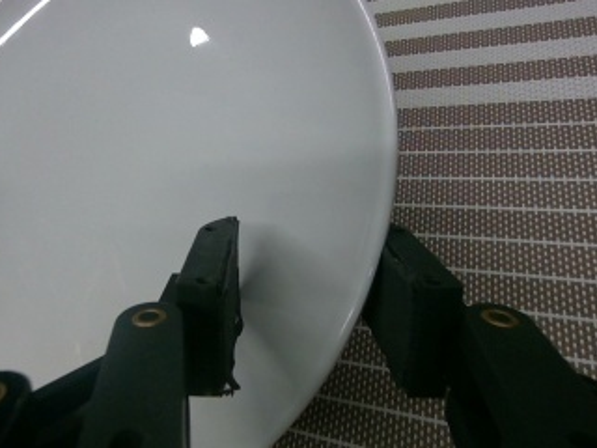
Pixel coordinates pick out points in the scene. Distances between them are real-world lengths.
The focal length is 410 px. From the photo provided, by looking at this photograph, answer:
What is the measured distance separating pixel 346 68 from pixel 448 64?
0.390 feet

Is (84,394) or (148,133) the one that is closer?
(84,394)

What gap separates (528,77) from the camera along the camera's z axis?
179 millimetres

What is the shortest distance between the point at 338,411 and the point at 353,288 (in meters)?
0.074

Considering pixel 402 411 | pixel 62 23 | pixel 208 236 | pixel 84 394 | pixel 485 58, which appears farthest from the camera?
pixel 485 58

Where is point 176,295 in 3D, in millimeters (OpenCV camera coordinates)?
(-22, 13, 70)

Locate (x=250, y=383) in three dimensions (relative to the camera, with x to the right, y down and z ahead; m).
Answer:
(-0.010, 0.033, 0.083)

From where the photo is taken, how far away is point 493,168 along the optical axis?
164 millimetres

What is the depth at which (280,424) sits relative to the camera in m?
0.077

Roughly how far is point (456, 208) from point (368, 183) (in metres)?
0.085

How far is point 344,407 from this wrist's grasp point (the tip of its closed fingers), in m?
0.061

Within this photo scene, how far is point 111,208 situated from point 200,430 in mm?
78

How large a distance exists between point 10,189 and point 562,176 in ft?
0.688

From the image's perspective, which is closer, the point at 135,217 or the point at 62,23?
the point at 135,217

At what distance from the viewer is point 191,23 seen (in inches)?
5.10

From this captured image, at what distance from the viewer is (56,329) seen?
12.0 centimetres

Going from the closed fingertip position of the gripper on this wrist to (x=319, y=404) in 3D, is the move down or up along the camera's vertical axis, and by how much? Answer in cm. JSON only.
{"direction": "down", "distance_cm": 5.4}

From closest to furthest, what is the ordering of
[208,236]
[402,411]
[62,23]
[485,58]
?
1. [208,236]
2. [402,411]
3. [62,23]
4. [485,58]

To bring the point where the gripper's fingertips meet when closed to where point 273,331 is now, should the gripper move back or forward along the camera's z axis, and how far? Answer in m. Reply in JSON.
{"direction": "back", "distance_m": 0.027}

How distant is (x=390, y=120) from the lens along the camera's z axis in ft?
0.289

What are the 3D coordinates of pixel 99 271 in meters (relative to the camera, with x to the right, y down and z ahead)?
(-0.062, 0.015, 0.121)

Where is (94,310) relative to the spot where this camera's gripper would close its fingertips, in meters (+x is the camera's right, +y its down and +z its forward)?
(-0.061, 0.017, 0.003)

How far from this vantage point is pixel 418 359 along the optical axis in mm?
74

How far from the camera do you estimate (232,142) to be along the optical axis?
0.109 meters

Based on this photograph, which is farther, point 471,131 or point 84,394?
point 471,131

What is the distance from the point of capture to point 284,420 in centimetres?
7.7

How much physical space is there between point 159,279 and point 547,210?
135 mm
